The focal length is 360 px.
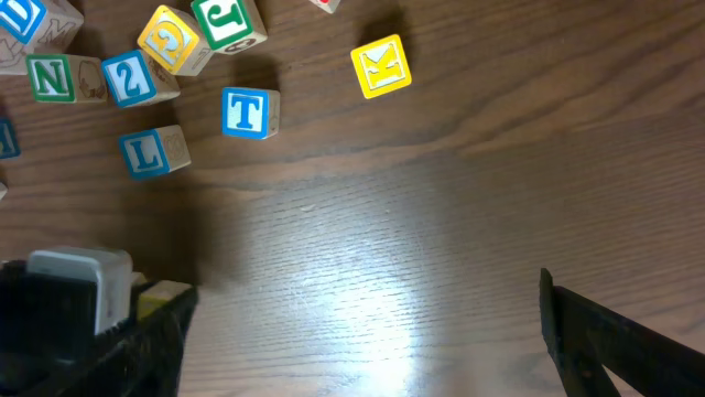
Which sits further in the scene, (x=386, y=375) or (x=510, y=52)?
(x=386, y=375)

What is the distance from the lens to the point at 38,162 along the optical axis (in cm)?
28.3

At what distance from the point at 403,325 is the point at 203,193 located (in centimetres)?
19.8

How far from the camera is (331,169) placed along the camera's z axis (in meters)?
0.268

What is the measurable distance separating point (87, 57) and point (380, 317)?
29.2 cm

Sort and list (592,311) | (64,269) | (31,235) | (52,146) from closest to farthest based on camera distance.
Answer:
(592,311), (64,269), (52,146), (31,235)

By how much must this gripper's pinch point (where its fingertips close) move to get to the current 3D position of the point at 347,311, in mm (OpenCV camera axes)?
(-1, 62, 207)

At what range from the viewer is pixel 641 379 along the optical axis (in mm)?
63

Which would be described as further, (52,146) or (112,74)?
(52,146)

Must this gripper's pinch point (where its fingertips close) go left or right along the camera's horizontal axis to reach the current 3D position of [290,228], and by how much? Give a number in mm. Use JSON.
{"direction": "left", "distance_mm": 46}

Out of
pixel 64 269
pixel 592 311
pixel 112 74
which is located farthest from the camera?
pixel 112 74

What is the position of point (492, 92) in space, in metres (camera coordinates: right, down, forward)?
(0.099, -0.072, 0.244)

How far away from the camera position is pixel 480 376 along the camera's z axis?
1.021ft

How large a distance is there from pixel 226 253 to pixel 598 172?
291 mm

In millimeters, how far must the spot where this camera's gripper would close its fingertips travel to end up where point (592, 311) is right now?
57

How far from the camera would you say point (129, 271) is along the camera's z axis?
0.201 metres

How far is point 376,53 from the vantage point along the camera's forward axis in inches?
8.41

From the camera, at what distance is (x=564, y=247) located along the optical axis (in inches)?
10.71

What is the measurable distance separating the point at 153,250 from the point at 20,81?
0.159 metres

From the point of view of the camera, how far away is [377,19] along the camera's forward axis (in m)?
0.237

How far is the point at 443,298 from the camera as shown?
292mm

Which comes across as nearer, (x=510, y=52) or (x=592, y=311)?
(x=592, y=311)

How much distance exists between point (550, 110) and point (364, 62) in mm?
135

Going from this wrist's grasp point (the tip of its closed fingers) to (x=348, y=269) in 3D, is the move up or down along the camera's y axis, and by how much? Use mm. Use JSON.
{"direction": "down", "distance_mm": 24}

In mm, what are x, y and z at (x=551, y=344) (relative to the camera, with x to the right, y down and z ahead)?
(52, 38, 91)

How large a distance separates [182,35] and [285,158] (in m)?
0.102

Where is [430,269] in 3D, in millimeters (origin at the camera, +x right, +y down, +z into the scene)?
(65, 58, 286)
